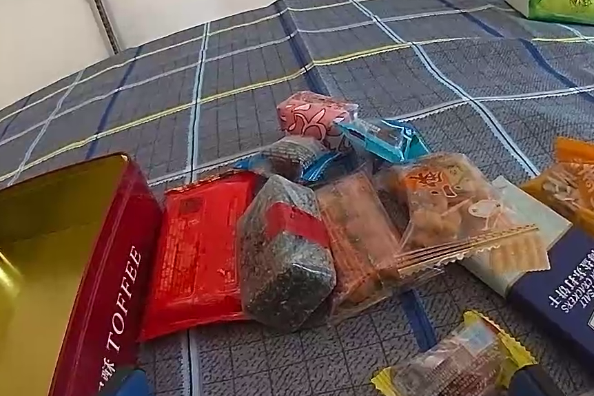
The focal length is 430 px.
What is the camera-frame offset (left/right, up/down, forward/back) of the yellow-edged snack near (451, 377) relative to the grey-and-red block near (286, 253)?
[1] 2.4 inches to the right; 1.7 inches up; 1.0 inches back
[2] 2.4 inches to the right; 1.7 inches down; 1.0 inches back
[3] 2.4 inches to the left; 1.7 inches down; 1.0 inches back
[4] 2.4 inches to the left; 1.7 inches up; 1.0 inches back
[2]
In the picture, would the red packet be moved right or left to get to the blue cracker pack?
[1] right
[2] left
[1]
Image-space vertical direction needed to move the red packet onto the yellow-edged snack: up or down?
[1] down
[2] up
[1]
